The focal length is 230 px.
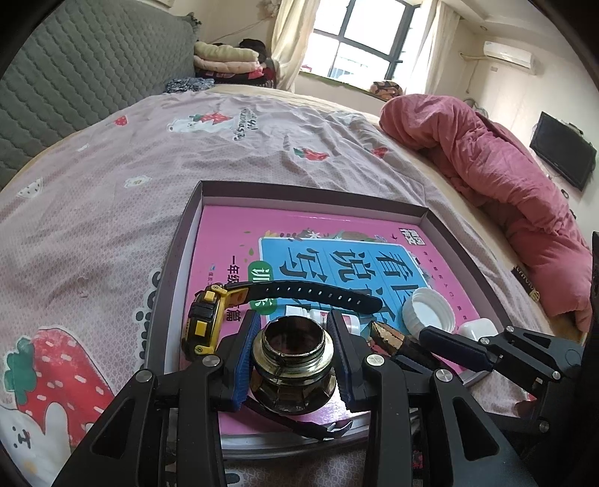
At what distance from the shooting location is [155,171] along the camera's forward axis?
25.9 cm

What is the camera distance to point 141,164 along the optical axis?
0.264 meters

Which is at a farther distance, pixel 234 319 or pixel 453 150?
pixel 453 150

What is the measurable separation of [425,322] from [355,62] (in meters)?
3.784

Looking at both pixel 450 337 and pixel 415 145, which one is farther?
pixel 415 145

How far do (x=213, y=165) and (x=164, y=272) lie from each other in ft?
0.741

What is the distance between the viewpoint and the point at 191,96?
0.617m

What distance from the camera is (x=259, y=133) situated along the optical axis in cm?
42.7

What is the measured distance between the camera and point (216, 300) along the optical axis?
110 mm

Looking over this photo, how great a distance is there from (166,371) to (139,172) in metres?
0.272

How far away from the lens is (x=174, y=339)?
12.0cm

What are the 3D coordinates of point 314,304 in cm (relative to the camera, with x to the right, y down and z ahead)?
(1.4, 3.4, 16.3)

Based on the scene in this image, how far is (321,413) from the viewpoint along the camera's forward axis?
0.111m

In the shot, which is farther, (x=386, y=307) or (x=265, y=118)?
(x=265, y=118)

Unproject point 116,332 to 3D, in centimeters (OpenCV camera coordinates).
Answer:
(-12.2, 5.1, 11.6)

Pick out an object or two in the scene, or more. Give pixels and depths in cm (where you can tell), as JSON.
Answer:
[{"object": "rolled pink quilt", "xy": [487, 161]}, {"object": "dark glass jar", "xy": [293, 360]}, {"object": "grey padded headboard", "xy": [75, 67]}, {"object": "yellow watch", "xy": [204, 322], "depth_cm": 9.8}, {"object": "white lid", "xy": [429, 317], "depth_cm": 17.5}, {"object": "white case", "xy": [477, 330], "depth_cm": 15.3}]

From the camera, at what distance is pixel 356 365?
77mm

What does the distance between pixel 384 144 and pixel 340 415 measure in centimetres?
62.9
